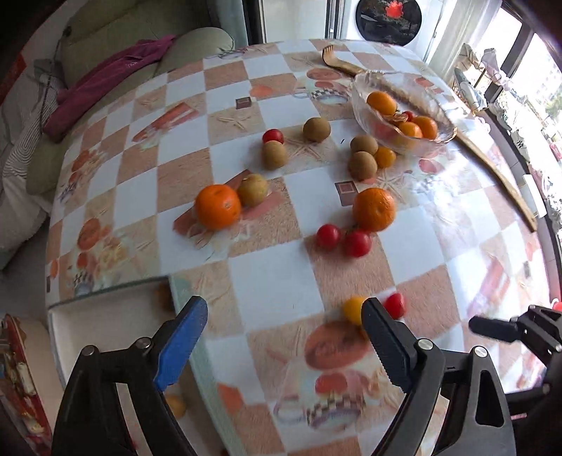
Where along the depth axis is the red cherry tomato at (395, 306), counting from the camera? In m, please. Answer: 0.147
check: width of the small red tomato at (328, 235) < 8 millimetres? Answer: no
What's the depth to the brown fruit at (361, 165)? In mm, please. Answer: 180
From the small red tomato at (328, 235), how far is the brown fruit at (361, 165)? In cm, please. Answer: 7.5
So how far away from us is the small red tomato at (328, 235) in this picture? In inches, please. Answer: 6.5
